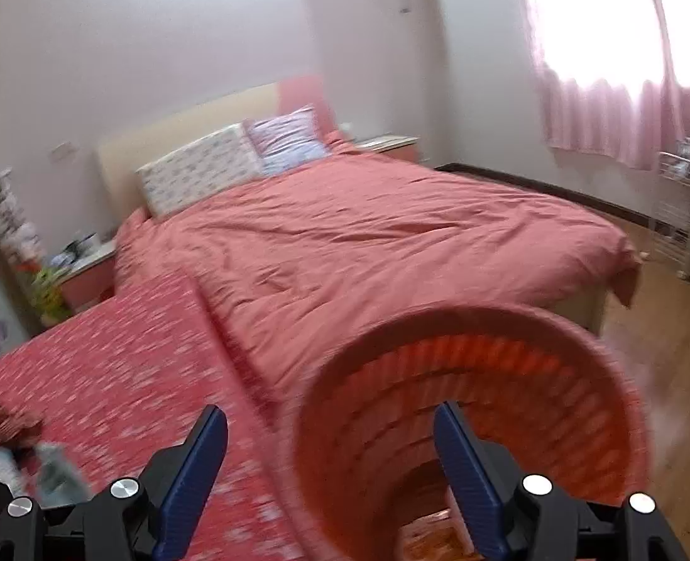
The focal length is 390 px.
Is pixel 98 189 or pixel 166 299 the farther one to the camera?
pixel 98 189

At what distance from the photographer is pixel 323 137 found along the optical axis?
92.31 inches

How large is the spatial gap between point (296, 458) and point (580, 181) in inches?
100.58

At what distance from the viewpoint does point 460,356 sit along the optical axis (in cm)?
36.3

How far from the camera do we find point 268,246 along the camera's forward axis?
49.56 inches

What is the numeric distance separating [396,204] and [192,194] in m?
1.18

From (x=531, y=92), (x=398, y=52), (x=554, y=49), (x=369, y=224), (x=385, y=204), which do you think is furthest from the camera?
(x=398, y=52)

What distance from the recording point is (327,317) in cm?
79.3

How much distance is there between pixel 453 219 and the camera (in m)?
1.12

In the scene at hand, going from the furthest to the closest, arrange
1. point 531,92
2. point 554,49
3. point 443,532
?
1. point 531,92
2. point 554,49
3. point 443,532

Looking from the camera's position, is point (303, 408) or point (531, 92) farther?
point (531, 92)

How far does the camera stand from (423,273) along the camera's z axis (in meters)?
0.87

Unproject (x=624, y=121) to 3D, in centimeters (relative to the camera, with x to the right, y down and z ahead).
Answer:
(152.8, -90.9, 158.4)

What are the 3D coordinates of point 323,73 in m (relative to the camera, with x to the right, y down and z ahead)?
(-0.136, -1.404, 2.357)

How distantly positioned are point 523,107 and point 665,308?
166.9 cm

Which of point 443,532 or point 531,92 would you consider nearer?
point 443,532

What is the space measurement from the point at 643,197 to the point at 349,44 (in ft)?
6.99

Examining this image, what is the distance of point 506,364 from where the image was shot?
343 mm

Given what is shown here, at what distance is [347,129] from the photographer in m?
2.54

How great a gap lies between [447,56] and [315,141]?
1403mm

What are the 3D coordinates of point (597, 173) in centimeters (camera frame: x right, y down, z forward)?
(156.4, -69.8, 198.0)

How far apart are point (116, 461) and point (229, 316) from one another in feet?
2.02

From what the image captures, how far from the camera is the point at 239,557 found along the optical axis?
169 mm
